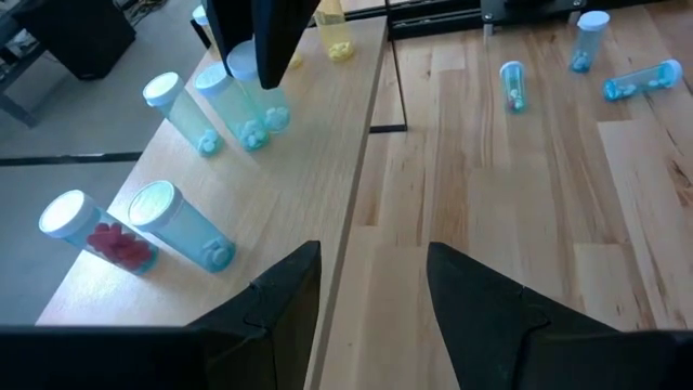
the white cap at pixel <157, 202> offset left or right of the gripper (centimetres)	left 10.1
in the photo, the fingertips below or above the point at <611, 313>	above
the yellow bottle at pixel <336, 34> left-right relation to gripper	left
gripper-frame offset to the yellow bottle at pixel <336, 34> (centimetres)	left 2.1, then up 8.4, then forward 21.7
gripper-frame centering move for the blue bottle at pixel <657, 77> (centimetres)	right 31.4, then up 5.0
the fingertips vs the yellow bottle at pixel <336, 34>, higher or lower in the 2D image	lower
